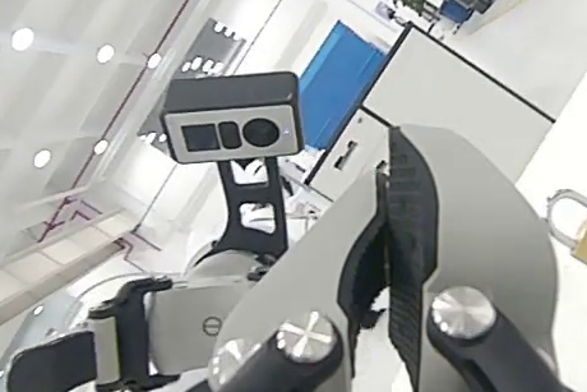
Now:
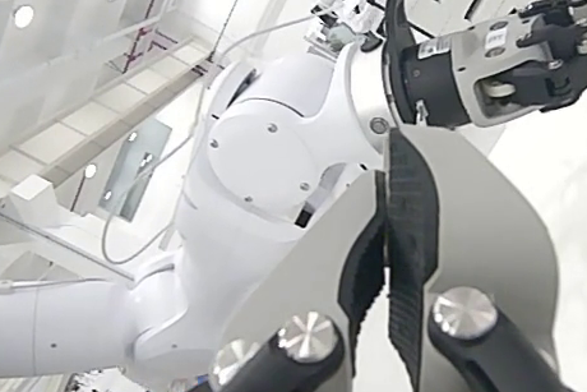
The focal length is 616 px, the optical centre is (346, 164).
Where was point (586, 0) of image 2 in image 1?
hidden
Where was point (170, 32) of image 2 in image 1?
[96, 203]
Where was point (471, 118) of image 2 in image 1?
hidden
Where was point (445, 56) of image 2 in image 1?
hidden
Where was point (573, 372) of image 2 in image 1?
out of view
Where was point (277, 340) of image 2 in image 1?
on the gripper
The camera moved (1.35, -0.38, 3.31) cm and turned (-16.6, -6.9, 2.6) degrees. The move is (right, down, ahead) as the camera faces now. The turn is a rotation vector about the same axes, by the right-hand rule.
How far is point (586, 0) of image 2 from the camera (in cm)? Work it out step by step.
Same point in image 1: hidden, so can't triangulate
Estimated depth ≈ 33.0 cm
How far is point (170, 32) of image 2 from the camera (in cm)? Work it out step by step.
Same point in image 1: (96, 203)
Lens distortion: small
Corrected for the turn = (96, 203) rotated by (16.6, 6.9, -2.6) degrees = (173, 34)
Disparity in x = 173 - 170 = 3 px, too small to triangulate
Estimated depth ≈ 628.1 cm
